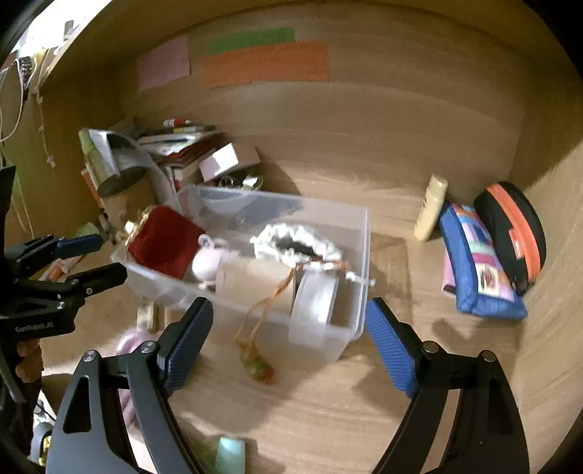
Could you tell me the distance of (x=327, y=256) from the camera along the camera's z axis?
0.204m

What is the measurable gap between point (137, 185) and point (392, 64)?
0.406 metres

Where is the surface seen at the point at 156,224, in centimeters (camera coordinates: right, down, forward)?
(-14.4, -2.0, 21.6)

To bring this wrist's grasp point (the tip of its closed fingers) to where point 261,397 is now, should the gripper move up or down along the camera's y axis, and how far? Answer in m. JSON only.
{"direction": "down", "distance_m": 0.102}

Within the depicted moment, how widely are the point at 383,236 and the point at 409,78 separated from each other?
24.3 centimetres

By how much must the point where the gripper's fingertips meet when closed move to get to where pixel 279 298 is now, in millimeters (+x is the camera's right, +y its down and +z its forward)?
(-8, 7, 43)

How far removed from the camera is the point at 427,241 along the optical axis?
1.023ft

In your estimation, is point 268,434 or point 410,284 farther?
point 410,284

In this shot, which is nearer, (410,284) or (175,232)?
(175,232)

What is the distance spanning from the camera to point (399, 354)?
0.232ft

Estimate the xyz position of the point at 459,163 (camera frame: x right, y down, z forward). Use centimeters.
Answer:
(26.4, -12.1, 25.6)

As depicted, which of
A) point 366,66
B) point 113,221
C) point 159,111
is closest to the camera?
point 366,66

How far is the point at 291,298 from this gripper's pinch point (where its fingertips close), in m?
0.047

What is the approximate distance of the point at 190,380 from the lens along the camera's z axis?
0.173m

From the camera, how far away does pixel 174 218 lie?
9.12 inches

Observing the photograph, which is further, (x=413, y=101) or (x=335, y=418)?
(x=413, y=101)

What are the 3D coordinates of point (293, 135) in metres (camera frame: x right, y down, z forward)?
(0.008, -0.168, 0.327)

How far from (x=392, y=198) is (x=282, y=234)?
8.90 inches

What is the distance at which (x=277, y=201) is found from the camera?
0.277 m

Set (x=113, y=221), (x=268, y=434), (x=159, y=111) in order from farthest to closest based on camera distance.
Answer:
(x=159, y=111)
(x=113, y=221)
(x=268, y=434)

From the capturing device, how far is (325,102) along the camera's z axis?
279 millimetres

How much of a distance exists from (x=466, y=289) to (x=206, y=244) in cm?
29.1

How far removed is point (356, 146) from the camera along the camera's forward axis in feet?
1.011

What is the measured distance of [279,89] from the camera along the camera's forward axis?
11.14 inches

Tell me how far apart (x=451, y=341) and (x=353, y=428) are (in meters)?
0.145

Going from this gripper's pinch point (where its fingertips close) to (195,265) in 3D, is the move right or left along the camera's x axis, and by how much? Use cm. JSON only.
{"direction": "left", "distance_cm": 10.5}

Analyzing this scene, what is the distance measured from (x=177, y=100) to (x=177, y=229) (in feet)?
0.942
